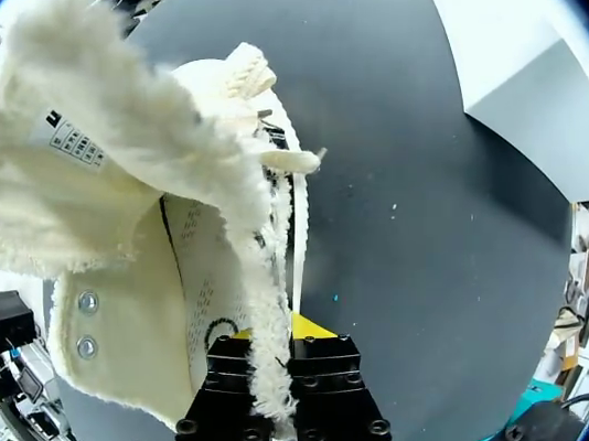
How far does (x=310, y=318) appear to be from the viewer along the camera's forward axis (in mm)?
143

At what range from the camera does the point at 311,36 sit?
16.0 centimetres

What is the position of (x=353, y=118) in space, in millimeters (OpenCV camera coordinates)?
(43, -74, 154)

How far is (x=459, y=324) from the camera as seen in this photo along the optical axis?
144 millimetres

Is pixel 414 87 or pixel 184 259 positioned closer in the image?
pixel 184 259

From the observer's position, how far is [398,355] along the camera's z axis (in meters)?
0.142

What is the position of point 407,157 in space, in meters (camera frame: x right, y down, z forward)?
(0.083, -0.047, 0.153)

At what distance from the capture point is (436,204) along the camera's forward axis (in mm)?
151

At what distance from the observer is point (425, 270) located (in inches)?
5.79

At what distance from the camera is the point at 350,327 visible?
0.143 meters

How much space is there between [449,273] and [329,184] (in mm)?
116

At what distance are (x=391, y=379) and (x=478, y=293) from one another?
0.339ft

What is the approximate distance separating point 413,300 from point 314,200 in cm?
10.1

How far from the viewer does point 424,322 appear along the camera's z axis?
0.144m

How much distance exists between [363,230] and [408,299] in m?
0.061

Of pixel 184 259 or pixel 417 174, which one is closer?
pixel 184 259

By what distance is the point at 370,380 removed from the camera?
0.140m

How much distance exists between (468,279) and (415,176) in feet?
0.314

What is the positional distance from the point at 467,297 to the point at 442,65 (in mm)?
222

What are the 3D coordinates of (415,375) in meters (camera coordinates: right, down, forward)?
(0.101, 0.124, 0.140)
